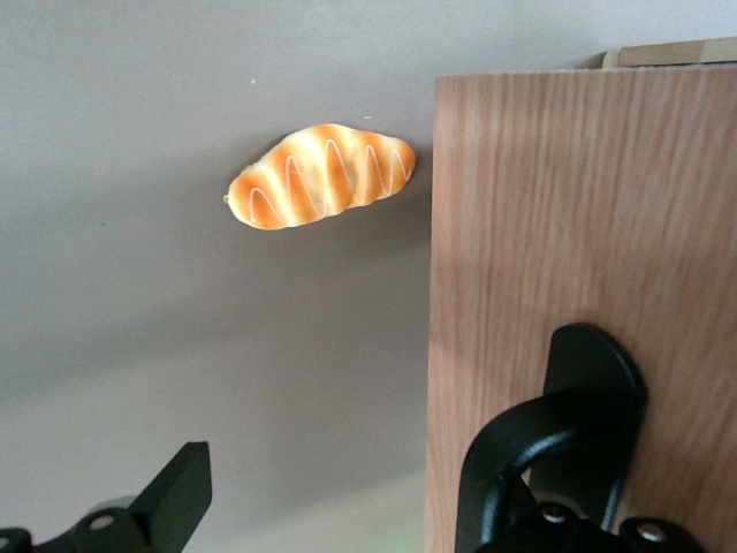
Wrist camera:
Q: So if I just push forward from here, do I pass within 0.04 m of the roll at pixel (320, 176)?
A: no
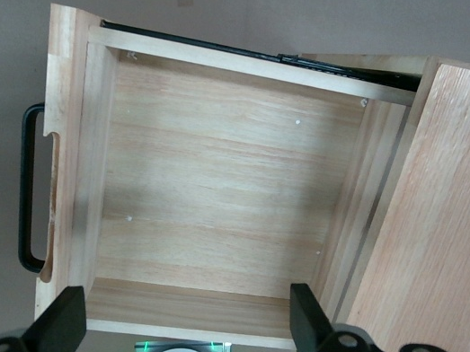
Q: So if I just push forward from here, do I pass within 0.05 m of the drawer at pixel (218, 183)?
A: yes
